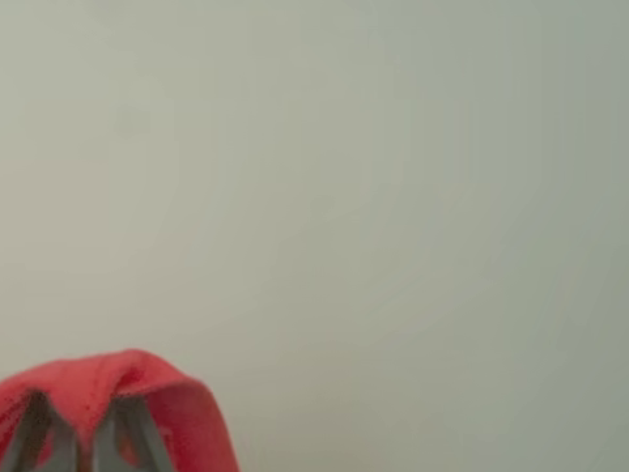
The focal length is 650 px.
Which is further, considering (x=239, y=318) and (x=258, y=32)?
(x=239, y=318)

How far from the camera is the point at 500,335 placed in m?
0.263

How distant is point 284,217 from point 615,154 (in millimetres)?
102

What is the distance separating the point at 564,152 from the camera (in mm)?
238

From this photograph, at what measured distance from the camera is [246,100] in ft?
0.746

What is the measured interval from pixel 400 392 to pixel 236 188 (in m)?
0.107

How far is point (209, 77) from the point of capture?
0.224 m

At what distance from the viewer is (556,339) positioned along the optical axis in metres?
0.264

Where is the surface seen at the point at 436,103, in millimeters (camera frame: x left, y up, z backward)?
(-36, 41, -231)

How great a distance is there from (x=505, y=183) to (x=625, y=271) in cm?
5.2

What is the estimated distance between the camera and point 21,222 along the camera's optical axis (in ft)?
0.788

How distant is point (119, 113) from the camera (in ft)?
0.743

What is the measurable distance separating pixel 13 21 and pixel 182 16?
0.194ft

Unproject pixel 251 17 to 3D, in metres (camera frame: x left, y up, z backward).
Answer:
(0.020, 0.070, -0.218)

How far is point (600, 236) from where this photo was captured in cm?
24.9

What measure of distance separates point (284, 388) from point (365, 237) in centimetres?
7.3

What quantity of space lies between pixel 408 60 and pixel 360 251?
6.6 cm

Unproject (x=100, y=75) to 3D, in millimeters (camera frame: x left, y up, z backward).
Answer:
(73, 57, -221)

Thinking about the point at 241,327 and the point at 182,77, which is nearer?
the point at 182,77

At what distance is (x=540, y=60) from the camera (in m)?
0.227

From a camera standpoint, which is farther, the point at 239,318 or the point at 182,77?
the point at 239,318
